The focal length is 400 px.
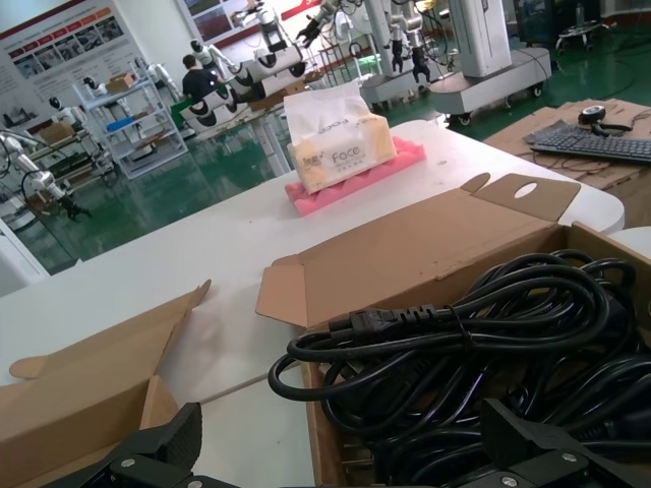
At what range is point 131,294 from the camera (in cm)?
65.0

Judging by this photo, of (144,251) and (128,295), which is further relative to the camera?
(144,251)

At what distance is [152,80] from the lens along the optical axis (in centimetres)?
529.8

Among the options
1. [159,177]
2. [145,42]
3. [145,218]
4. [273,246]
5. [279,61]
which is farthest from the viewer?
[145,42]

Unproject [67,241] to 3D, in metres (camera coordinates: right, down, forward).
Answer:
(-2.580, -0.043, 3.925)

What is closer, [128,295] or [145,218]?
[128,295]

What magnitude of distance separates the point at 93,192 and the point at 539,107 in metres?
5.65

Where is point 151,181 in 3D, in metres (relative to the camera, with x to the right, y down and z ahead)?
(-2.189, -0.800, 4.932)

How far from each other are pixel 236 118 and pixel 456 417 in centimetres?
185.0

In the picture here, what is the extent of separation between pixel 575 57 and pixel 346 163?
2.74 metres

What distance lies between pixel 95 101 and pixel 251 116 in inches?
185.94

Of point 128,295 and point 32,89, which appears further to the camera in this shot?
point 32,89

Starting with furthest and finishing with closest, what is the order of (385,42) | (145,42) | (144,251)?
(145,42)
(385,42)
(144,251)

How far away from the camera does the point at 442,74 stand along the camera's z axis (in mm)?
2536

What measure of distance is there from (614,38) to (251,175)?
2907 millimetres

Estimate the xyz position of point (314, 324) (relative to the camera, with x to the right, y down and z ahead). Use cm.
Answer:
(-1.1, 6.7, 33.9)

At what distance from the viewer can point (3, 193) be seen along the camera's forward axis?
4616mm

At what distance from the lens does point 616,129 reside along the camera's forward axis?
115.9 centimetres

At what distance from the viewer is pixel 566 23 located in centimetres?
271.1

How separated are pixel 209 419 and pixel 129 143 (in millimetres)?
6000

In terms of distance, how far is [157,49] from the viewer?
557.2 cm

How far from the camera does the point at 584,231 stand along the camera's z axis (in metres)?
0.30

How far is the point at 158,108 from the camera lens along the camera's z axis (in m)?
5.29
